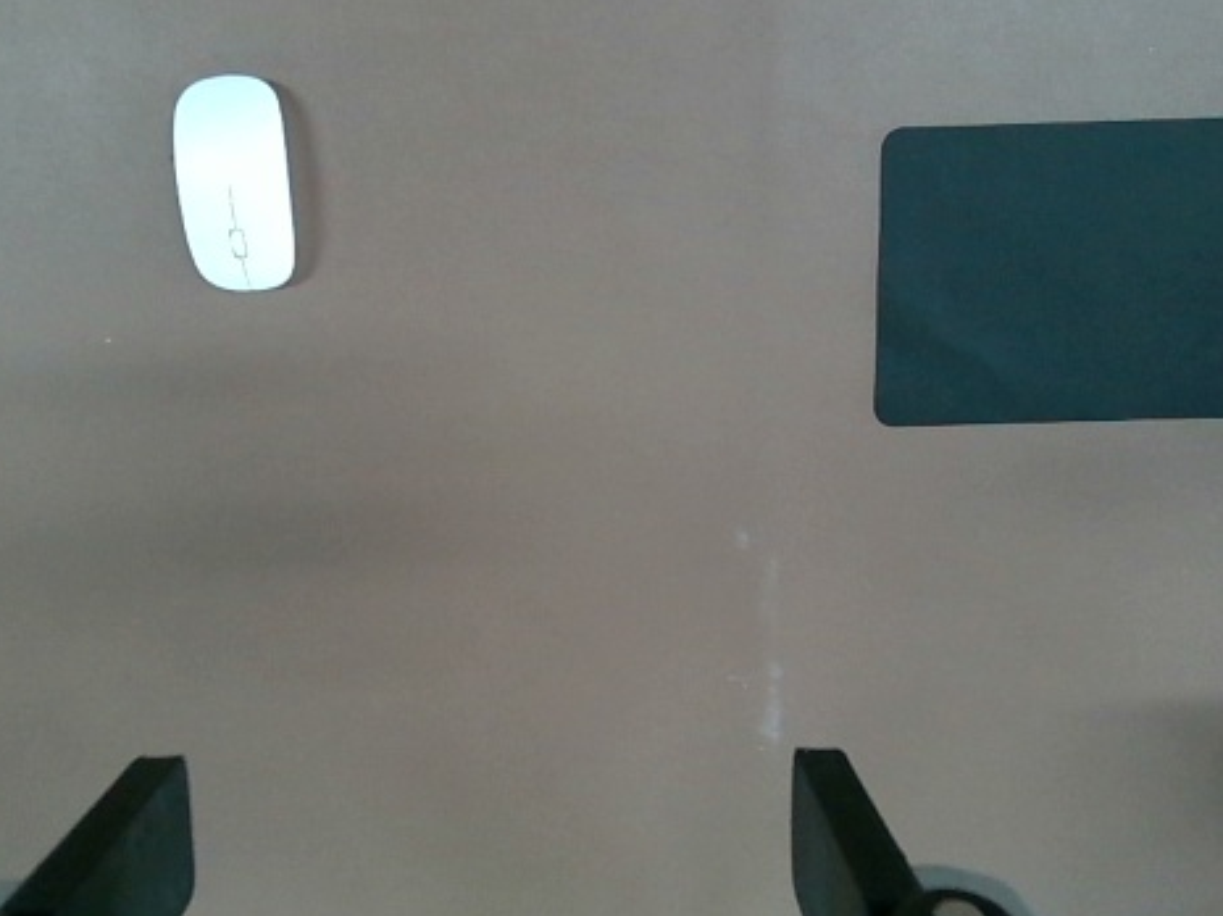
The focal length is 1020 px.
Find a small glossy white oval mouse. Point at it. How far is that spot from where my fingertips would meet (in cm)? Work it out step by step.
Where the fingertips would meet: pixel (496, 770), depth ≈ 16.4 cm
Small glossy white oval mouse: pixel (227, 122), depth ≈ 53.5 cm
Forward = object depth - fingertip depth = 53.5 - 16.4 = 37.1 cm
Right of the fingertips ≈ -16.5 cm
Down from the fingertips ≈ -20.0 cm
Distance = sqrt(forward^2 + right^2 + down^2) = sqrt(37.1^2 + (-16.5)^2 + (-20.0)^2) = 45.3 cm
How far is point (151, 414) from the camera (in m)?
0.58
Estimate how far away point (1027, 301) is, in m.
0.56
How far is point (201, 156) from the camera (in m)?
0.54
